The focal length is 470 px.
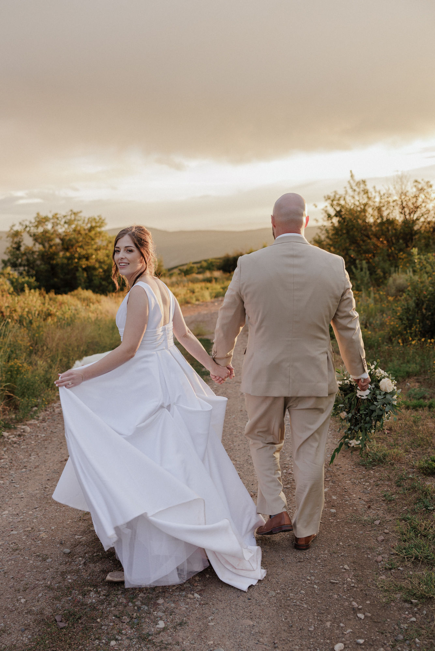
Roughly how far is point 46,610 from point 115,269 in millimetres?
2219

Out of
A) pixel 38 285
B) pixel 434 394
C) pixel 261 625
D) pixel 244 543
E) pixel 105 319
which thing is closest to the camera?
pixel 261 625

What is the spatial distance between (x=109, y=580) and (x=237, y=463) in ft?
7.13

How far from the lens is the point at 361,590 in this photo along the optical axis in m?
2.89

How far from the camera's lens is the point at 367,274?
37.8ft

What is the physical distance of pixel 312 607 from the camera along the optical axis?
2773 mm

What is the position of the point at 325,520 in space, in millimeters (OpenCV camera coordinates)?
(861, 1554, 3754)

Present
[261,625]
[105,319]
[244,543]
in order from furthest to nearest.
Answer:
1. [105,319]
2. [244,543]
3. [261,625]

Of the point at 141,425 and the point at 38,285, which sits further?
the point at 38,285

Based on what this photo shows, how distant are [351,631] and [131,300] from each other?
7.65 feet

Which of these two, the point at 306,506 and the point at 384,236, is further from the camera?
the point at 384,236

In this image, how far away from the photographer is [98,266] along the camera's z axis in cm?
2425

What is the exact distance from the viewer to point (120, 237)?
3385 millimetres

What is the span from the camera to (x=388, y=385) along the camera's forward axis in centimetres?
355

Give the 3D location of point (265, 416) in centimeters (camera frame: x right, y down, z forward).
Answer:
(34, 65, 334)

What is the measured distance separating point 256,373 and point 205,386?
1.93 ft

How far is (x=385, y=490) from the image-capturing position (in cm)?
408

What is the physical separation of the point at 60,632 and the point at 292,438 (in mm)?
1838

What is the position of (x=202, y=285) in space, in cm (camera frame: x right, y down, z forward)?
(-76, -207, 2461)

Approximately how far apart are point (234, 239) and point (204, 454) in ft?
180

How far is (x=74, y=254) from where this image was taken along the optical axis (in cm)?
2392

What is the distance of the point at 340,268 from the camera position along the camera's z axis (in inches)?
123

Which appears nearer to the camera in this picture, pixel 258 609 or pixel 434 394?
pixel 258 609
